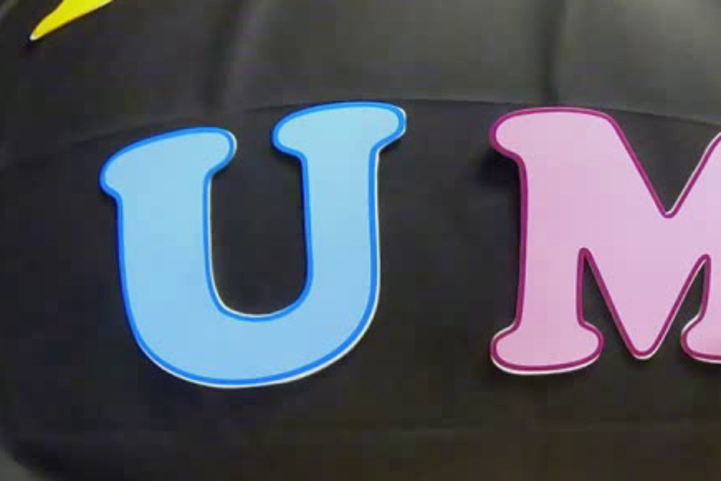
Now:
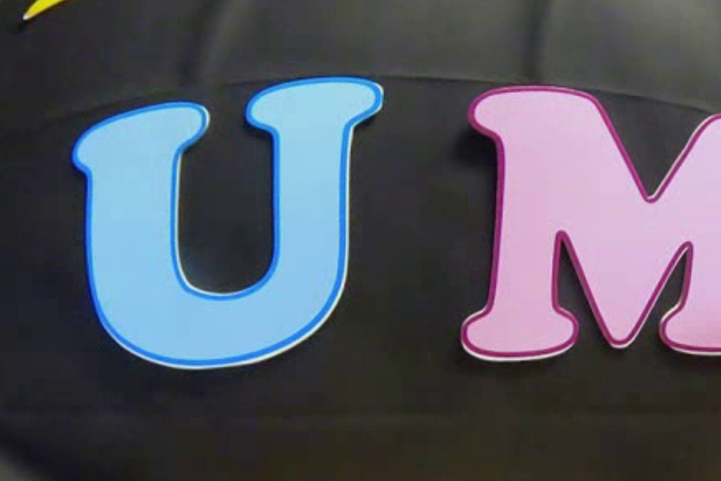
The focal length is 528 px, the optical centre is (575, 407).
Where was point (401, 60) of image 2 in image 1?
[420, 83]
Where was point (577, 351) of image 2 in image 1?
[602, 363]
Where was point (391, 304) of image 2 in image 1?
[422, 322]
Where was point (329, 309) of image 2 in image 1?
[363, 328]
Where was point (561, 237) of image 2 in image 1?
[584, 253]
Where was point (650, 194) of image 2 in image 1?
[668, 209]
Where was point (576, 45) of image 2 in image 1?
[589, 63]
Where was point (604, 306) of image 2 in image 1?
[627, 319]
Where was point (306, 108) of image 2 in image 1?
[332, 132]
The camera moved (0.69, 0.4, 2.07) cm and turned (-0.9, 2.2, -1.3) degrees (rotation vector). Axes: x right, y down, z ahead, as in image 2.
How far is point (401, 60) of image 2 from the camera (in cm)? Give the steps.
Match in image 1: (420, 83)
Lens distortion: too large to triangulate
Depth by eye ≈ 37.1 cm
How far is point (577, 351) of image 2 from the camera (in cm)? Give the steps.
Match in image 1: (602, 363)
Lens distortion: too large to triangulate
Depth by eye ≈ 54.1 cm
